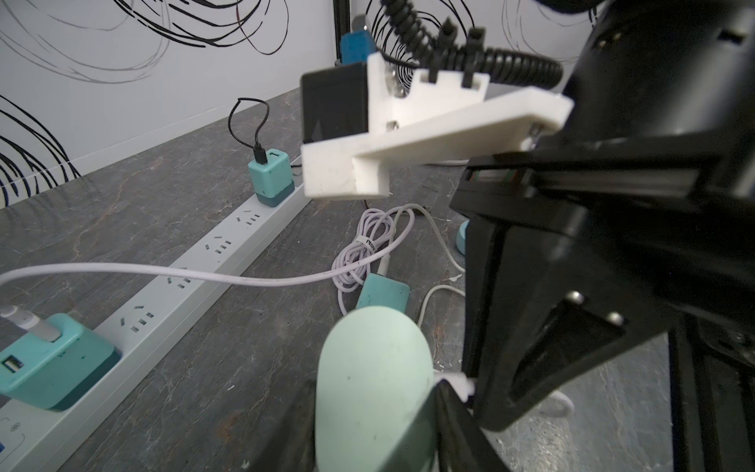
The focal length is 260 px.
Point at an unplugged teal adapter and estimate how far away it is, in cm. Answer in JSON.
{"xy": [382, 292], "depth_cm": 23.1}
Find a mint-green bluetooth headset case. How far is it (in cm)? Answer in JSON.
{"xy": [372, 388], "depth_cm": 8.2}
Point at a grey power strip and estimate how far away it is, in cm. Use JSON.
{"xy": [197, 297], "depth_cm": 23.8}
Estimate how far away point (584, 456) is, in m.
0.188
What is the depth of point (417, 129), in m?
0.092
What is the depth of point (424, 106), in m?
0.117
